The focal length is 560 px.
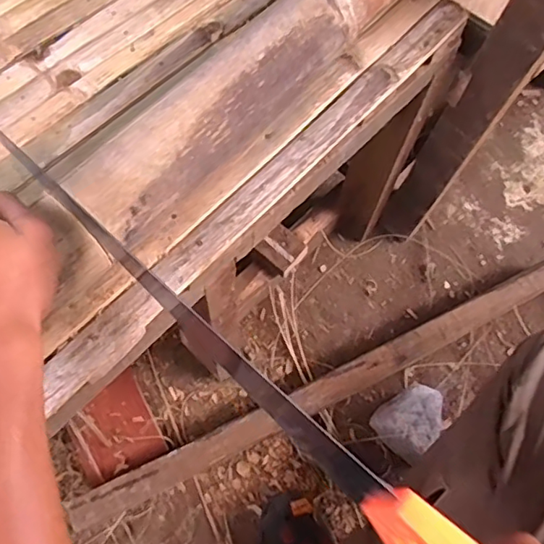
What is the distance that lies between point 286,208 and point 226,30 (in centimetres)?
18.1

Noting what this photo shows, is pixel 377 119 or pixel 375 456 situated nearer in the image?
pixel 377 119

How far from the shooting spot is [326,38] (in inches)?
17.28

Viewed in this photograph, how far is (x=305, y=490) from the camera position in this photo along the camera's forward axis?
2.590 ft

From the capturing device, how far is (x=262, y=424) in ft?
2.46

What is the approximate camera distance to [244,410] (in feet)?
2.69

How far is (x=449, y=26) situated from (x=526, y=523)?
0.49m

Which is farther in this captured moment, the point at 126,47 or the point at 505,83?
the point at 505,83

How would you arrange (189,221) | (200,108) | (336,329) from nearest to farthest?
(200,108) < (189,221) < (336,329)

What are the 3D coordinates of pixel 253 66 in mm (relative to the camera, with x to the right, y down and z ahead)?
(-14, -151, 409)

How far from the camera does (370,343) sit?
875mm

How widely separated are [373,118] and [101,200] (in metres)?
0.28

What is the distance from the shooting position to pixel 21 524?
0.25m

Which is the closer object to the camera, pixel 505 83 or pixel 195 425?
pixel 505 83

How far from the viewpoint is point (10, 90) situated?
1.570ft

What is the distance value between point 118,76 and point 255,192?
0.567 ft

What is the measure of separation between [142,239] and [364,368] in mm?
460

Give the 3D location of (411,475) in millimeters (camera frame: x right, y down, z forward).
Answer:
(154, 225, 613)

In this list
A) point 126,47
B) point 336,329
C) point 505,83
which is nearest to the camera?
point 126,47

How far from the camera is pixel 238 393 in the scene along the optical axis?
82.8 centimetres

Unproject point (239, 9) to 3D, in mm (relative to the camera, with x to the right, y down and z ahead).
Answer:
(-31, -252, 534)

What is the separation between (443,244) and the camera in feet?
3.05

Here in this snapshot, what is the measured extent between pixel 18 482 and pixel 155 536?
21.67 inches
